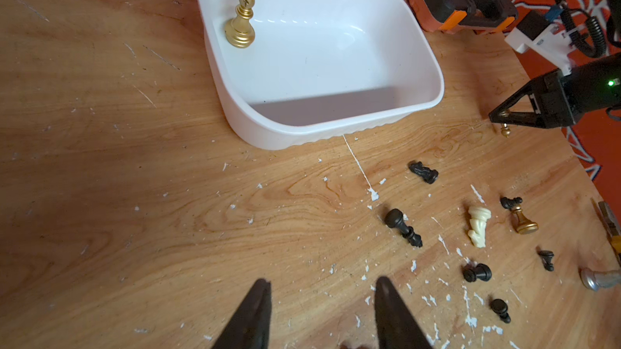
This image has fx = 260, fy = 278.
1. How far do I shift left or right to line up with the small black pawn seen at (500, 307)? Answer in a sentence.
The lateral shift required before the jaws line up with the small black pawn seen at (500, 307) is 7.6 in right.
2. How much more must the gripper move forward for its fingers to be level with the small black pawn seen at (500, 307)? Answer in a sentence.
Counting only the direction the gripper points, the small black pawn seen at (500, 307) is ahead of the jaw tips by 4.5 in.
